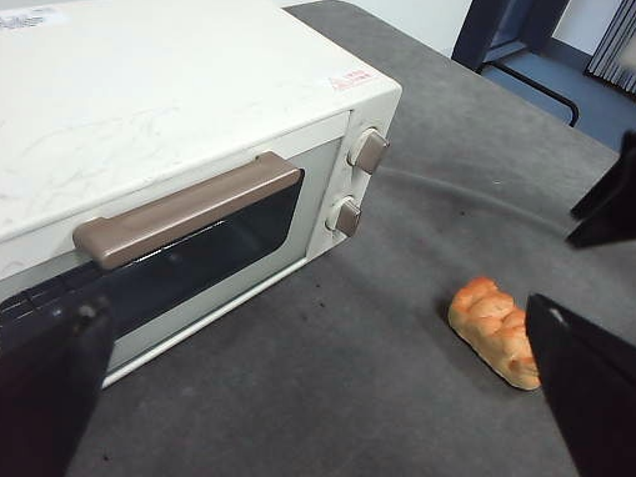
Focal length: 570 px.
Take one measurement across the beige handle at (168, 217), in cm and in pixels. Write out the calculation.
Actual size ≈ 13.3 cm
Edges: (85, 250), (297, 168)
Size in pixels = sqrt((297 - 85)^2 + (250 - 168)^2) = 227 px
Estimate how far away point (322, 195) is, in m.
0.472
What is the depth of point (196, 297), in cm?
41.9
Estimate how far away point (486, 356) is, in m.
0.512
